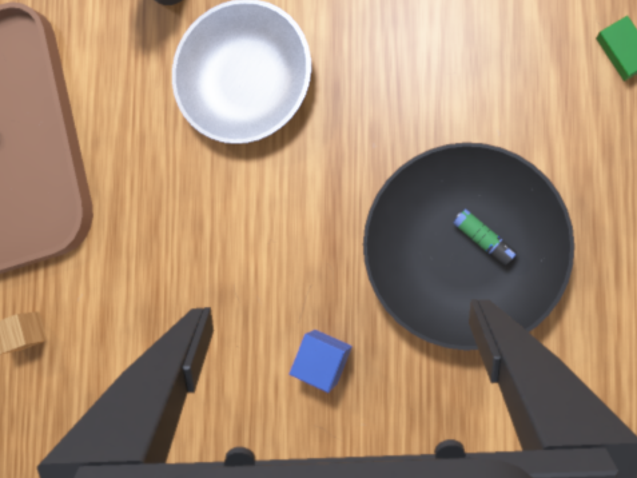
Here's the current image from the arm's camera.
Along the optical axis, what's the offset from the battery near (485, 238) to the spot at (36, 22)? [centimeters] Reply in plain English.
With the battery near (485, 238) set to zero depth, the spot at (36, 22) sits at 10.4 cm.

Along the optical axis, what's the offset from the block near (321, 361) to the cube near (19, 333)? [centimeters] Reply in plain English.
With the block near (321, 361) set to zero depth, the cube near (19, 333) sits at 7.0 cm.

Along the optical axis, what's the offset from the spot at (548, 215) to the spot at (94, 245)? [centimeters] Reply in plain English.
With the spot at (548, 215) set to zero depth, the spot at (94, 245) sits at 10.8 cm.

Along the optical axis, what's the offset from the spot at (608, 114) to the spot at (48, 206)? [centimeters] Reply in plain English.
With the spot at (608, 114) set to zero depth, the spot at (48, 206) sits at 10.8 cm.

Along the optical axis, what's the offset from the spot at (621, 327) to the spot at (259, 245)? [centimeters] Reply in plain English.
With the spot at (621, 327) set to zero depth, the spot at (259, 245) sits at 7.0 cm.

